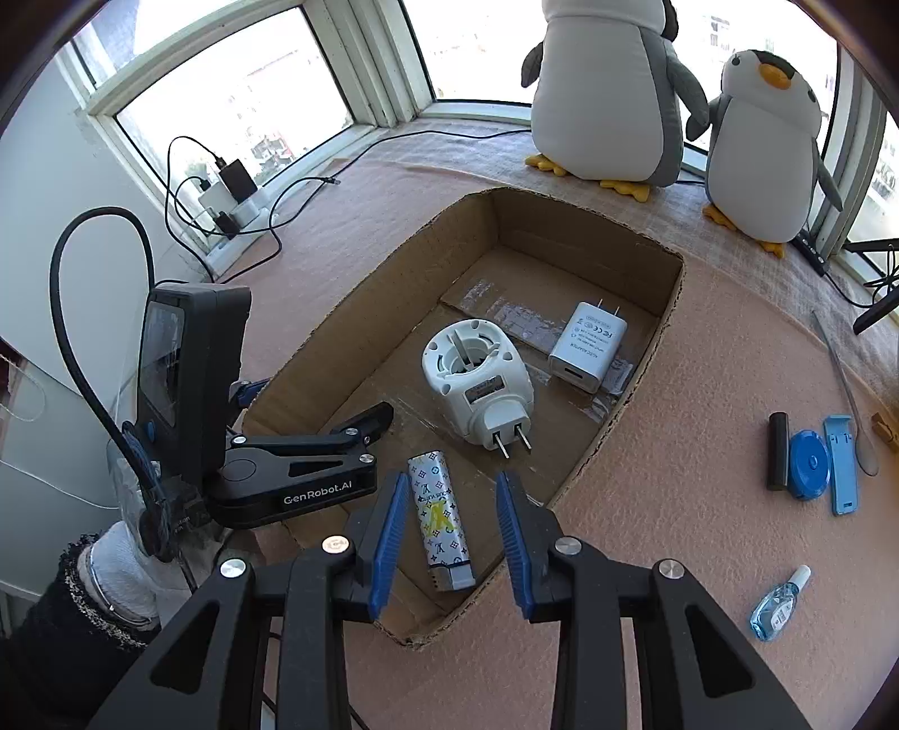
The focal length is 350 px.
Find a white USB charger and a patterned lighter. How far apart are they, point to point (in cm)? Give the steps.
White USB charger: pixel (588, 346), depth ≈ 19.5 cm
Patterned lighter: pixel (440, 519), depth ≈ 18.5 cm
Gap across the image ≈ 13.1 cm
Depth gap = 19.5 - 18.5 = 1.0 cm
Distance = √(gap across the image² + depth gap²) = √(13.1² + 1.0²) = 13.1 cm
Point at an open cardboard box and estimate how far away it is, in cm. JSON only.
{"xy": [582, 421], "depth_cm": 20.4}
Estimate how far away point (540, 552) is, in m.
0.073
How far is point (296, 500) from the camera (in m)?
0.138
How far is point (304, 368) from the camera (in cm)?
21.4
